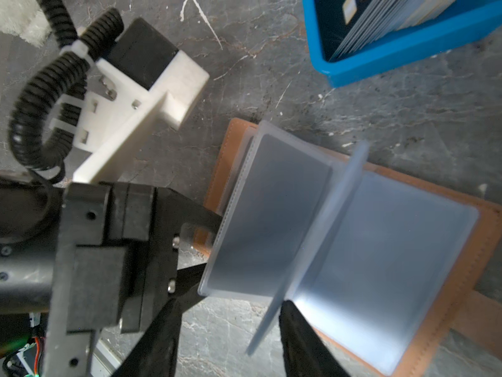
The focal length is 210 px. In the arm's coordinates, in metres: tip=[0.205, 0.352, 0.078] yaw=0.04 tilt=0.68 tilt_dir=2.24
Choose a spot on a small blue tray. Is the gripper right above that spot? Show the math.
Small blue tray: at (470, 19)
Spot straight below the gripper: (268, 268)
Offset right in the image ≈ 0.096 m
Offset up in the image ≈ 0.112 m
Image right, in the arm's axes = (cos(yaw), sin(yaw)) = (cos(0.04), sin(0.04)) = (0.999, 0.040)
Image up, in the arm's axes = (-sin(yaw), cos(yaw)) = (-0.040, 0.999)
Move = offset right × image right + offset up × image up = 0.096 × (0.999, 0.040) + 0.112 × (-0.040, 0.999) = (0.091, 0.116) m
Target = tip + move = (0.205, 0.352) + (0.091, 0.116) = (0.296, 0.468) m
Length of the move = √(0.091² + 0.116²) = 0.147 m
Lined up (within 0.02 m)? 0.147 ≥ 0.02, so no
